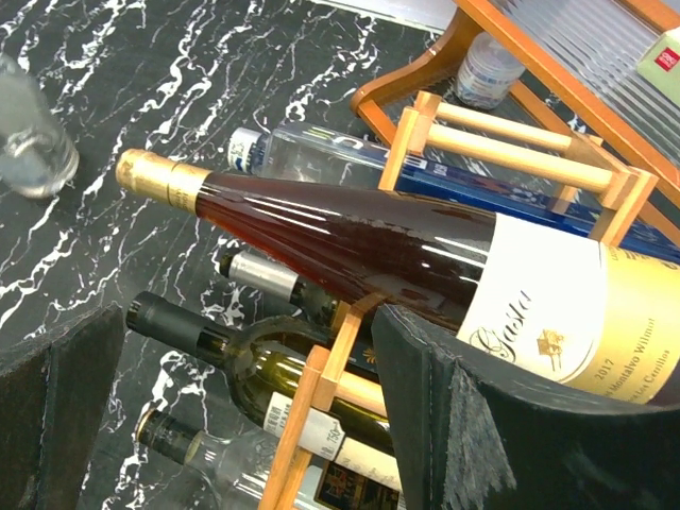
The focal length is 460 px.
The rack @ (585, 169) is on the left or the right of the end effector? right
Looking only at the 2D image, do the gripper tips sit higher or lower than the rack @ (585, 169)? Lower.
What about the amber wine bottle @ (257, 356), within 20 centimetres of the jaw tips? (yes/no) Yes.
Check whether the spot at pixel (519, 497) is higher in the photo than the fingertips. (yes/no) No.
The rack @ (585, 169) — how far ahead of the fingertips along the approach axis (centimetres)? 10.6
